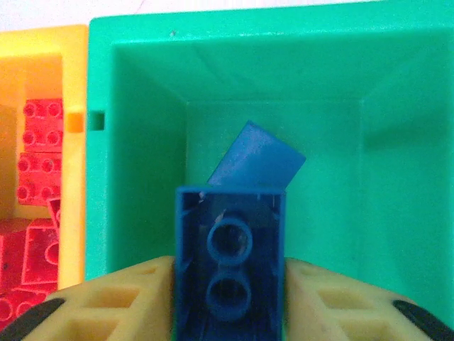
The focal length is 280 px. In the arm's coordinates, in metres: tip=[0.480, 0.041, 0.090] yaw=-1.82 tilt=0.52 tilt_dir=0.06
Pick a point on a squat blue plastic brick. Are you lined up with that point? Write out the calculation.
Squat blue plastic brick: pixel (229, 270)
Going straight down, the gripper lands at: (229, 270)
Gap right in the image ≈ 0.001 m
Gap up in the image ≈ 0.001 m
Image right, in the arm's axes = (cos(yaw), sin(yaw)) = (cos(-1.82), sin(-1.82)) = (-0.247, -0.969)
Image up, in the arm's axes = (-sin(yaw), cos(yaw)) = (0.969, -0.247)
Move = gap right × image right + gap up × image up = 0.001 × (-0.247, -0.969) + 0.001 × (0.969, -0.247) = (0.001, -0.001) m
Target = tip + move = (0.480, 0.041) + (0.001, -0.001) = (0.481, 0.040) m
Length of the move = √(0.001² + (-0.001)²) = 0.001 m
Lined up (within 0.02 m)? 0.001 < 0.02, so yes
